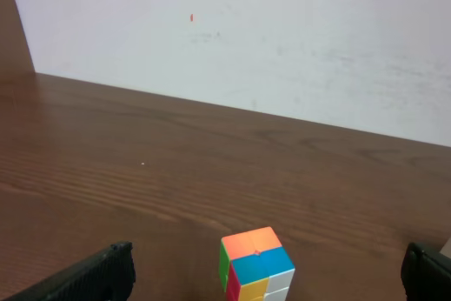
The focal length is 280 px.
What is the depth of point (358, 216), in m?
0.377
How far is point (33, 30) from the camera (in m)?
0.561
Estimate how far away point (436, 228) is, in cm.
38.1
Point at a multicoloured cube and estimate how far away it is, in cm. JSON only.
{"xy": [257, 269], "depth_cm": 22.4}
